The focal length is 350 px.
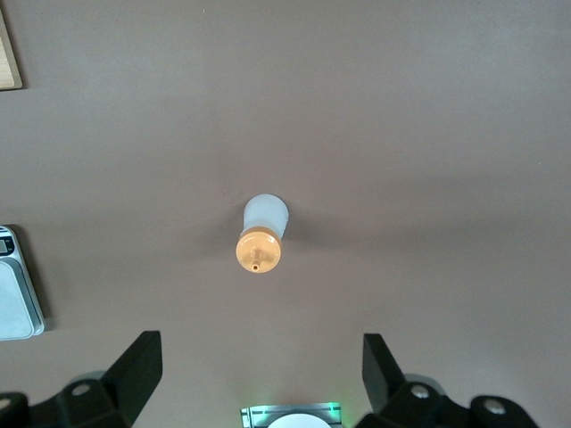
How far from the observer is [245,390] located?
663 millimetres

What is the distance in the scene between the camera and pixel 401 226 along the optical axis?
1.852 feet

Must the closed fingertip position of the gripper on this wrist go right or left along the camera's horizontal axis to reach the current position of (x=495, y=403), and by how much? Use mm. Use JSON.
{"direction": "right", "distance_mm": 69}

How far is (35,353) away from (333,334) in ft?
1.823

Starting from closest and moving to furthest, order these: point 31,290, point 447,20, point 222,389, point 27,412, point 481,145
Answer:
point 27,412 → point 447,20 → point 481,145 → point 31,290 → point 222,389

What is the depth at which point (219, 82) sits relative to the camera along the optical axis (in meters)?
0.501

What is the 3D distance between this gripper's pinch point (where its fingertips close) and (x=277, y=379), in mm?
554

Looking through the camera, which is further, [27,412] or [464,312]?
[464,312]

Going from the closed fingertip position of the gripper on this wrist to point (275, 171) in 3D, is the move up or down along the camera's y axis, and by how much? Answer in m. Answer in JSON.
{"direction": "up", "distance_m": 0.128}

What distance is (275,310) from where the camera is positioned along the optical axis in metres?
0.612

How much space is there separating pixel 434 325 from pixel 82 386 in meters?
0.625

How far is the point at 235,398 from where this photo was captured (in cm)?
66.9

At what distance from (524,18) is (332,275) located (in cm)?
46.9

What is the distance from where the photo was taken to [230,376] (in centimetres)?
65.4

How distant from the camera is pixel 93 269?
58.9 centimetres

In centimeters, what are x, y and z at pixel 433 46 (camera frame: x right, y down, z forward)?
(20.7, -24.0, 48.6)

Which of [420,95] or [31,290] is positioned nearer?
[420,95]

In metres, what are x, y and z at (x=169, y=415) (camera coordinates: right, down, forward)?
(-0.234, 0.398, 0.681)

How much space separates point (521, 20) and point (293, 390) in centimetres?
71.1

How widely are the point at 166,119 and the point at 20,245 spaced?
1.101 feet

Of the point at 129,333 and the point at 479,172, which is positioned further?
the point at 129,333

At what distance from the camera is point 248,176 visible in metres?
0.541

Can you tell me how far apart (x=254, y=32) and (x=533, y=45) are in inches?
15.59

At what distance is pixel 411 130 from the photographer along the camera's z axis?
52.0cm

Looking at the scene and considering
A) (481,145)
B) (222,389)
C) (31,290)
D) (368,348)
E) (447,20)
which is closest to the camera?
(368,348)

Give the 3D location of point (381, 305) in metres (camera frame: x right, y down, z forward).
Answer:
(0.165, 0.159, 0.608)

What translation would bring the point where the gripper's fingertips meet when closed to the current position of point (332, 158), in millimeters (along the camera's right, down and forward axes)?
(80, -148, 369)
